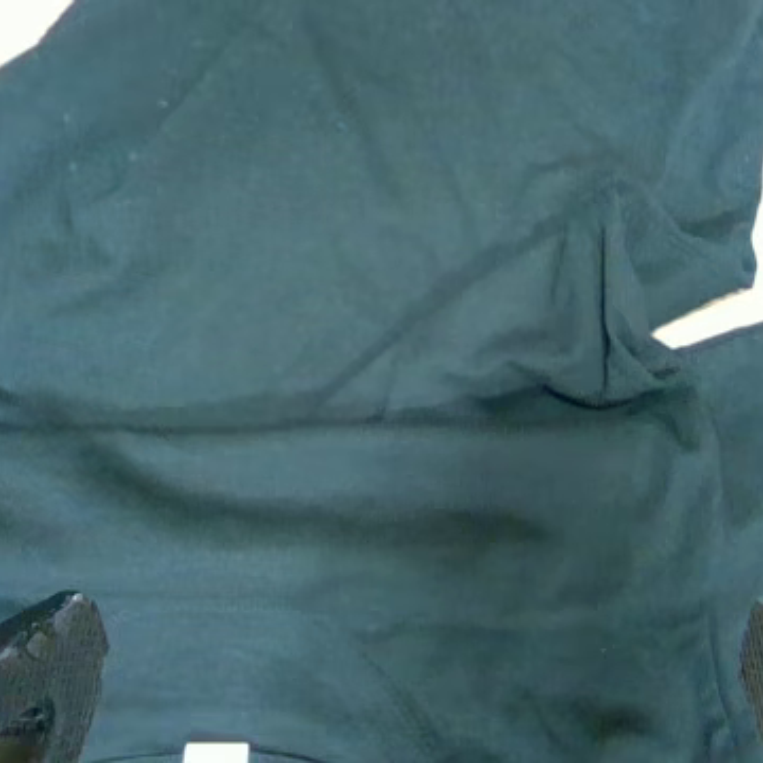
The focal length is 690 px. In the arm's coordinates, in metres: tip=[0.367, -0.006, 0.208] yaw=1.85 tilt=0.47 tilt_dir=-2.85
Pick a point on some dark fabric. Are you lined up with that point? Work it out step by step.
Dark fabric: pixel (238, 378)
Where the gripper would land: (427, 474)
Gap right in the picture: about -0.088 m
Gap up in the picture: about 0.043 m
Picture right, in the arm's axes = (cos(yaw), sin(yaw)) = (cos(1.85), sin(1.85)) = (-0.276, 0.961)
Picture up, in the arm's axes = (-sin(yaw), cos(yaw)) = (-0.961, -0.276)
Move = gap right * picture right + gap up * picture up = -0.088 * (-0.276, 0.961) + 0.043 * (-0.961, -0.276) = (-0.017, -0.096) m
Target = tip + move = (0.367, -0.006) + (-0.017, -0.096) = (0.350, -0.102) m
Length of the move = sqrt((-0.017)^2 + (-0.096)^2) = 0.097 m
Lined up (within 0.02 m)? 0.097 >= 0.02, so no
